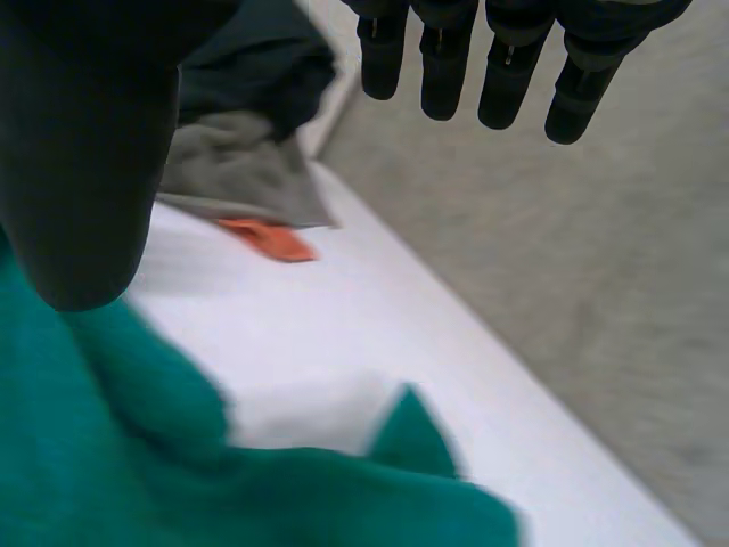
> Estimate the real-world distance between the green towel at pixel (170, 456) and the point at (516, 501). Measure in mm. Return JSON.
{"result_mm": 285}
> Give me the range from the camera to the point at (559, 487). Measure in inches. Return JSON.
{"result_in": 16.7}
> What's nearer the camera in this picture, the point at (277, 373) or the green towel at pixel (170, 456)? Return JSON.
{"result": "green towel at pixel (170, 456)"}
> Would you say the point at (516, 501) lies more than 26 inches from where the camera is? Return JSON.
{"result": false}
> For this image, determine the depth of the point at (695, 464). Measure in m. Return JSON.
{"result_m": 0.493}
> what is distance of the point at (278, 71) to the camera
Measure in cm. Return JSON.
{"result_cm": 49.2}
